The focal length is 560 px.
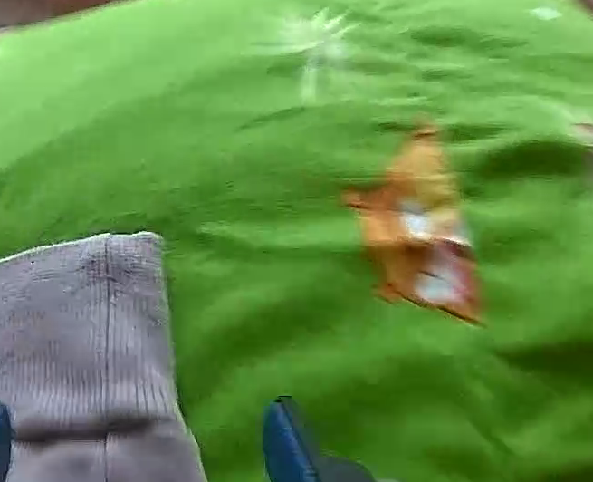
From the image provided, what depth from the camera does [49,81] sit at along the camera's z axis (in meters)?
0.22

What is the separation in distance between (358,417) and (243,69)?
12.8 cm

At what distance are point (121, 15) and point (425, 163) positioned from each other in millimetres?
161

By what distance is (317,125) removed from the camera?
17.9cm

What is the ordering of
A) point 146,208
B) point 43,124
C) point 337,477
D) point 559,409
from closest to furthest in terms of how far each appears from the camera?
1. point 337,477
2. point 559,409
3. point 146,208
4. point 43,124

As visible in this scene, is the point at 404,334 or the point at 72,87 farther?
the point at 72,87

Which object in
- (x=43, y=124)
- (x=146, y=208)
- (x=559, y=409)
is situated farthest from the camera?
(x=43, y=124)

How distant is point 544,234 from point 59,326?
0.14 m

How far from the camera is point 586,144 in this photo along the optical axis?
17.7 centimetres

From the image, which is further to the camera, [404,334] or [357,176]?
[357,176]

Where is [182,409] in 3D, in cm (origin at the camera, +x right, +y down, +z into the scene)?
(-2.7, 4.1, 13.1)

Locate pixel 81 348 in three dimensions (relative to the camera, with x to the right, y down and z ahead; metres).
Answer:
(-0.054, 0.028, 0.134)

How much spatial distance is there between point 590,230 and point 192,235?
0.12m

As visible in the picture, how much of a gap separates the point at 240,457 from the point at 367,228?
71 millimetres

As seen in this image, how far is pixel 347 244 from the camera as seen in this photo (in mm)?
155

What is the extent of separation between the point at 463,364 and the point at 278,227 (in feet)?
0.21

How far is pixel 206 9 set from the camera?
227 millimetres

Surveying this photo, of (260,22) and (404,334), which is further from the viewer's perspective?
(260,22)

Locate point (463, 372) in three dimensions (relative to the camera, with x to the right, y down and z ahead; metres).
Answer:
(0.044, 0.032, 0.136)

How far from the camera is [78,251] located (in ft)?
0.50

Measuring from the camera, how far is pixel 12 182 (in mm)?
183

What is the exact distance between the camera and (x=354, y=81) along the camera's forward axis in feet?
0.62

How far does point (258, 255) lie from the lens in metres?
0.15
